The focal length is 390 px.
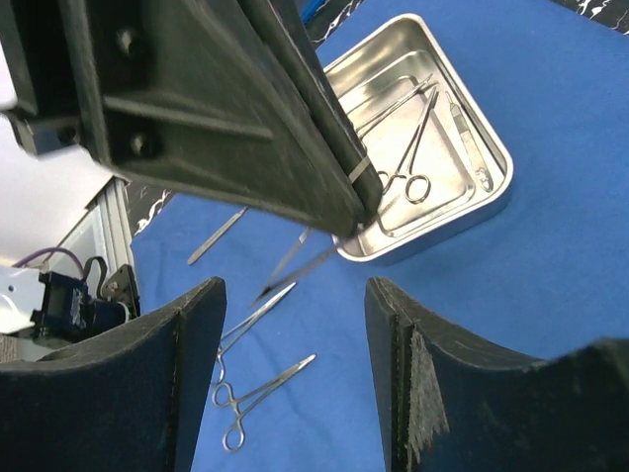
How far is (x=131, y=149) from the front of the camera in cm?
12.0

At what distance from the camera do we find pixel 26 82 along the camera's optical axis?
103mm

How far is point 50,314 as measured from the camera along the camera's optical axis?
445 millimetres

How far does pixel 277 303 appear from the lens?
418 millimetres

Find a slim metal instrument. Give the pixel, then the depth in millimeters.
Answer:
[305,267], 414 millimeters

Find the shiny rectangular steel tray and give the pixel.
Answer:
[496, 182]

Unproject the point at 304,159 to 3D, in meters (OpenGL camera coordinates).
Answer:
(-0.003, 0.021, -0.106)

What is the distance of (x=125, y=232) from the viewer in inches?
26.17

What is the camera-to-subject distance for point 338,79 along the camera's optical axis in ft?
1.465

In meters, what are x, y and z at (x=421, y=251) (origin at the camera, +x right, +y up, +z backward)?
(0.096, -0.014, -0.349)

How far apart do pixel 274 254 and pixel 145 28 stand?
347 mm

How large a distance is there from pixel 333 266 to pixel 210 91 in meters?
0.298

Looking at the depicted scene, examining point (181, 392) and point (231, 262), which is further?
point (231, 262)

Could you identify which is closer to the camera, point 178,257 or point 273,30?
point 273,30

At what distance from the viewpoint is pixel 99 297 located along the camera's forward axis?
609mm

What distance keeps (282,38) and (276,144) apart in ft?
0.094

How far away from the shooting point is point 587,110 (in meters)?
0.311

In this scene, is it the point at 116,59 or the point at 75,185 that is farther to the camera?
the point at 75,185

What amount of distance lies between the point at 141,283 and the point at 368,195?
538 millimetres
